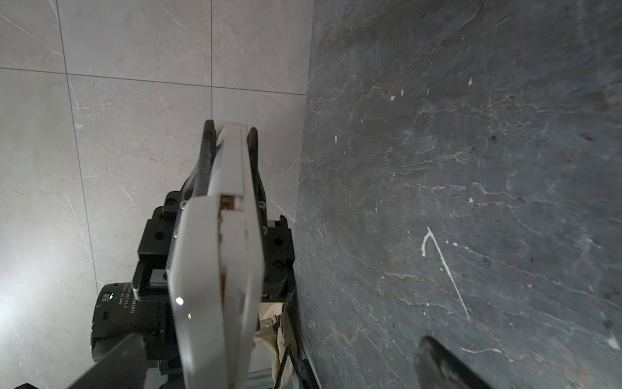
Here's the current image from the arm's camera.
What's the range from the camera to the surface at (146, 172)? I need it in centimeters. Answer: Roughly 53.5 centimeters.
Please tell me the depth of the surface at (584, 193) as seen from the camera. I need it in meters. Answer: I'd estimate 0.154 meters.
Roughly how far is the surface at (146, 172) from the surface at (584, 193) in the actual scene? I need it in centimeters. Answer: Straight line: 61.2 centimeters.
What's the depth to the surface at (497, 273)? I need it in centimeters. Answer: Somewhere near 19.6 centimeters.
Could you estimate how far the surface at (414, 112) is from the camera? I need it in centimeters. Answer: About 26.2 centimeters.
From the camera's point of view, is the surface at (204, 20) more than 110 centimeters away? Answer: No.
